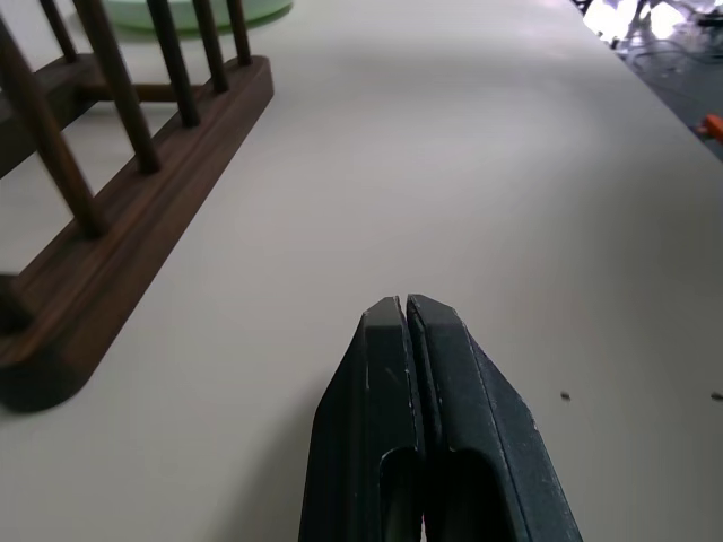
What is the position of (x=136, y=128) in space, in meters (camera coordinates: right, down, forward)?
(-0.081, -0.052, 0.160)

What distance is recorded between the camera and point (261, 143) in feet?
0.74

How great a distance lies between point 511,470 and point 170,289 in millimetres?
128

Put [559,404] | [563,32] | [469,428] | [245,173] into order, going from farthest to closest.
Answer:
[563,32] > [245,173] > [559,404] > [469,428]

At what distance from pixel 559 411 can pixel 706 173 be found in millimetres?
155

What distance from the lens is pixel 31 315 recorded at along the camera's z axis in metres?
0.12

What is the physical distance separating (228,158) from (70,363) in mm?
120

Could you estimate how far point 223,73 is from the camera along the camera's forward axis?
222 mm

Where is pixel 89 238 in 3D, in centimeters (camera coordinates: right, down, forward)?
(-8.7, -1.1, 14.2)

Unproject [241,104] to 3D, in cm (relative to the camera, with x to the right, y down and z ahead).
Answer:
(-6.0, -8.5, 22.3)

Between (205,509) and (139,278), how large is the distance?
0.265 ft

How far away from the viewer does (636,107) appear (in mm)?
247

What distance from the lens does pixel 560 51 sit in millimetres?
312

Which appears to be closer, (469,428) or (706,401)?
(469,428)

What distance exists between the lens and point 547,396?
11.7 cm

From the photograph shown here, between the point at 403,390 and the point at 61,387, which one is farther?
the point at 61,387

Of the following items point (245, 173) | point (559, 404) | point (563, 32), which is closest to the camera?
point (559, 404)

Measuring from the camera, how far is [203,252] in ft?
0.54

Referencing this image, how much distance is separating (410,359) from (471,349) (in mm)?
10

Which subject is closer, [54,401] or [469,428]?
[469,428]

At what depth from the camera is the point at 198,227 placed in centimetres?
17.6

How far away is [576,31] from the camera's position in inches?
13.57

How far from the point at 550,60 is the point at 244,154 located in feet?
0.72
